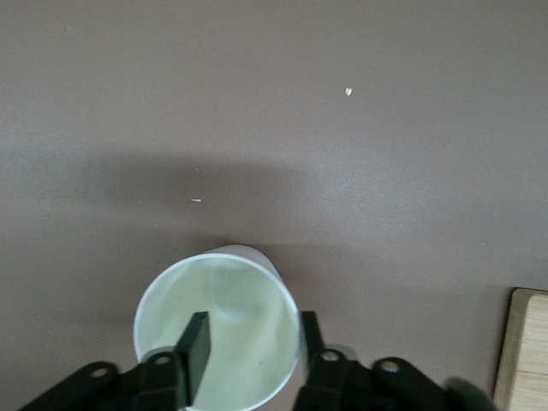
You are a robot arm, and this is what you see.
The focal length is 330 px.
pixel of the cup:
(218, 330)
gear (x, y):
gear not found
